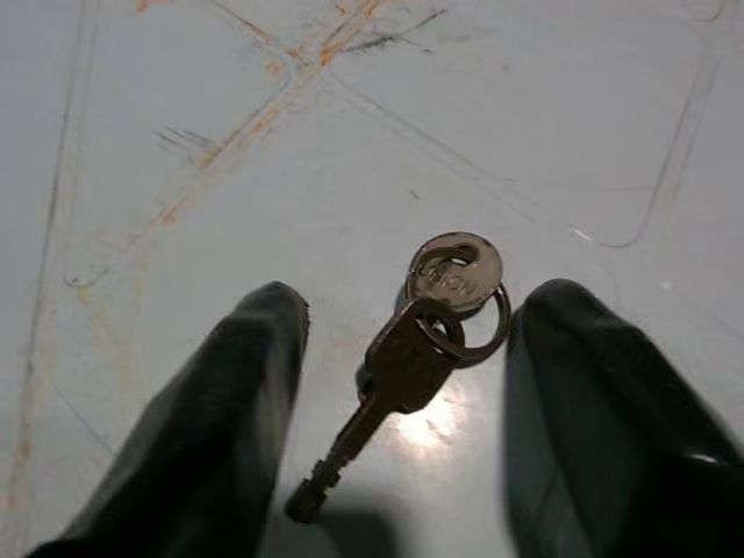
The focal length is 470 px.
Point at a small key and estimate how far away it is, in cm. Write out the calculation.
Position in the image: (407, 369)
Edges: (293, 519), (446, 308)
Size in pixels = sqrt((446 - 293)**2 + (519 - 308)**2) = 261 px
Physical size ~ 5.1 cm
Depth = focal length * physical size / size in pixels = 470 * 5.1 / 261 = 9.2 cm
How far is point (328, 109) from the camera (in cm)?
13.2
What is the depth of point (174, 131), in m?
0.125
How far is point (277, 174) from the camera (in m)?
0.121
